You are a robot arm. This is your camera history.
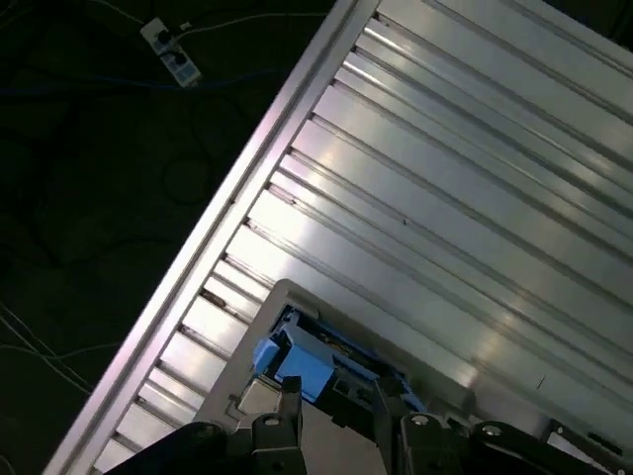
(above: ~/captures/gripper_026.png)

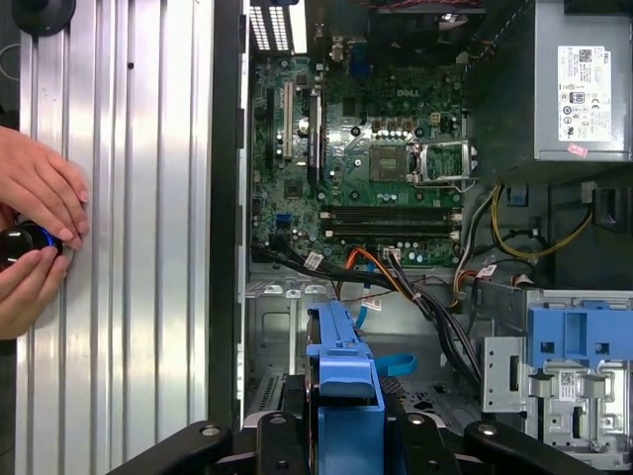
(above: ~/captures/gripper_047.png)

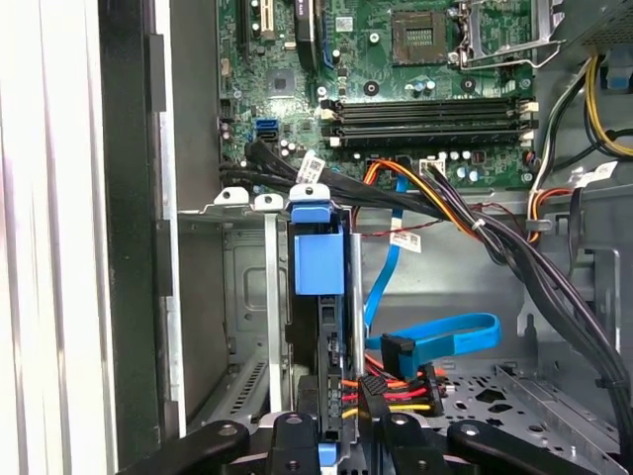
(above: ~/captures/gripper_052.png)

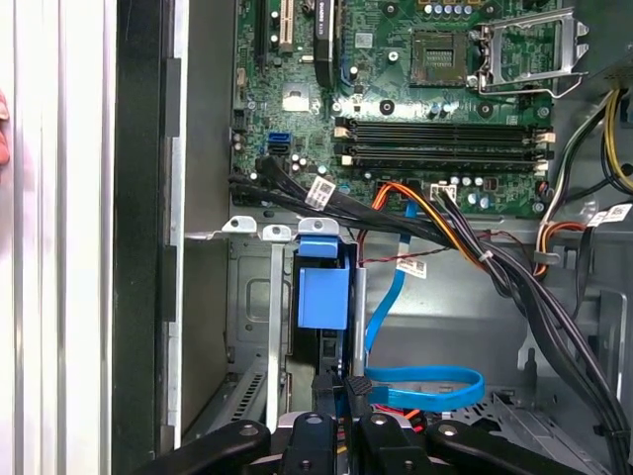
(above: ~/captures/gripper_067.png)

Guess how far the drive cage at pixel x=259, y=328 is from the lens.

32.7 centimeters

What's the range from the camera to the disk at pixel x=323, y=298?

17.1 centimeters

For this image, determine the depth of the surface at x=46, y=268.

34.5 centimeters

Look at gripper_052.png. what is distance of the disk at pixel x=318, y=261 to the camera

17.2 centimeters

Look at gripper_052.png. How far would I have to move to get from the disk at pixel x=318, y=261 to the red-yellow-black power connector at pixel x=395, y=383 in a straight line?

6.6 centimeters

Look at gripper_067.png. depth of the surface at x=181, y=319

16.6 centimeters

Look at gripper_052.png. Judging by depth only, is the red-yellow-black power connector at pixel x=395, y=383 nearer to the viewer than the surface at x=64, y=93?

yes

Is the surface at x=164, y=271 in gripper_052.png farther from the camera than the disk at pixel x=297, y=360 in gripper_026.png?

no

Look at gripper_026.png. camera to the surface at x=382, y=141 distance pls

37.8 centimeters

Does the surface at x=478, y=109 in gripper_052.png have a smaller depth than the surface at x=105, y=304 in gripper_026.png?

yes

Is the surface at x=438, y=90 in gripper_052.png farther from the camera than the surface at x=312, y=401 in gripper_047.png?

yes

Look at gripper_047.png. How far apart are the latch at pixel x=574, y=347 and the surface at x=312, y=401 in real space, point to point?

27.2 centimeters

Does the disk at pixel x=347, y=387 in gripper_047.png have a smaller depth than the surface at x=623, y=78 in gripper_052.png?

yes

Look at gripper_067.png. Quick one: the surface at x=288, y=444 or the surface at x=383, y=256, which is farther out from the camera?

the surface at x=383, y=256

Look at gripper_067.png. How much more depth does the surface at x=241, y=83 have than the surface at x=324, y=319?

13.8 centimeters

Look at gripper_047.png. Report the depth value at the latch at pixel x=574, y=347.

30.9 centimeters

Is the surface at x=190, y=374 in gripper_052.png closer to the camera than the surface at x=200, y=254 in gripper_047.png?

yes

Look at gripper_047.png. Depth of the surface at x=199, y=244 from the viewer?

48.0 centimeters

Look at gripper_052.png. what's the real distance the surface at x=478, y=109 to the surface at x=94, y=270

34.5 centimeters

